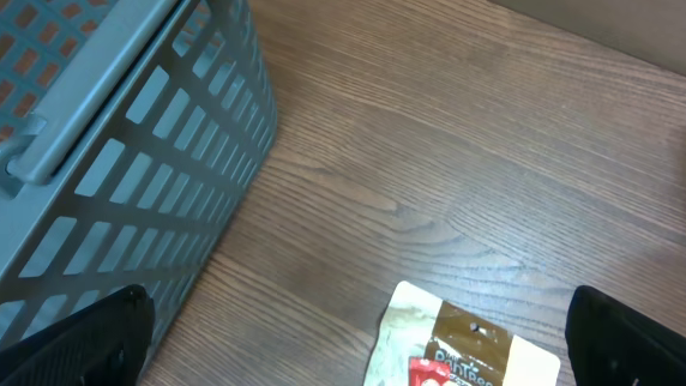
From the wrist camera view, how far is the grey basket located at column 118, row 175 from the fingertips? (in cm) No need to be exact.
roughly 13 cm
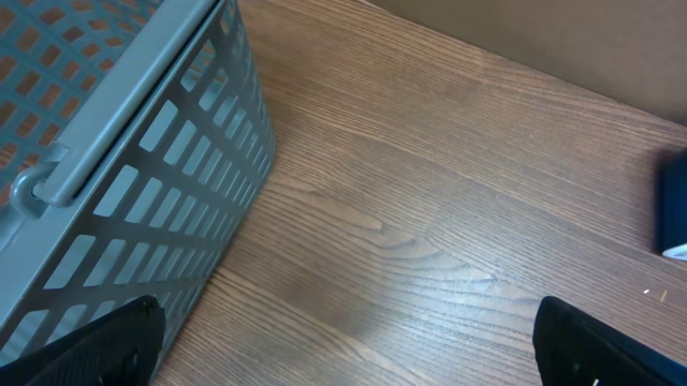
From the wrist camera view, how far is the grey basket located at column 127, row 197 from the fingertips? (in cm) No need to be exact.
roughly 12 cm
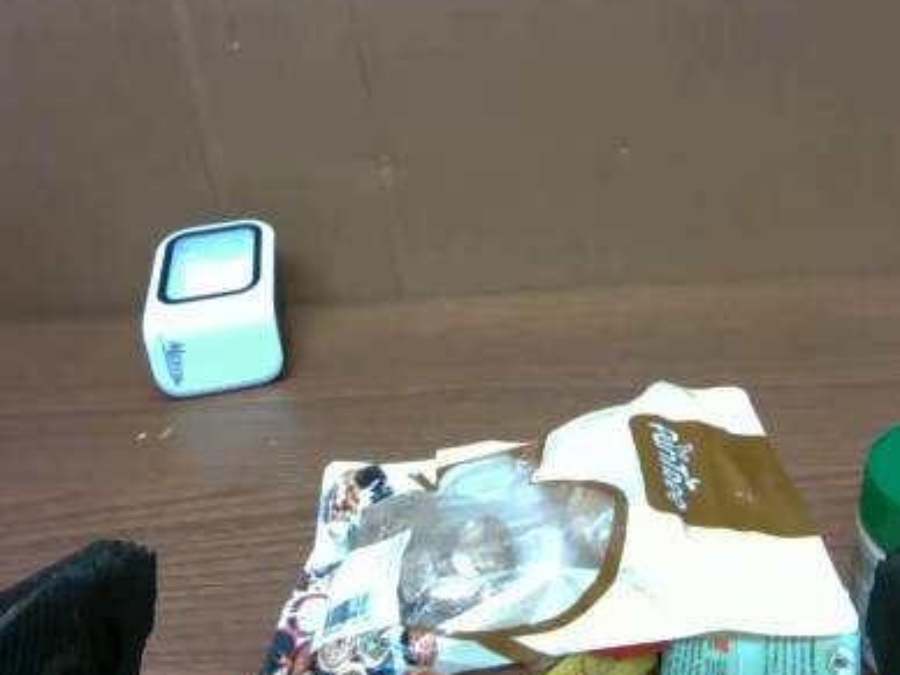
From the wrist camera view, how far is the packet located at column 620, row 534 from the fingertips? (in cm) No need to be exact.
roughly 19 cm
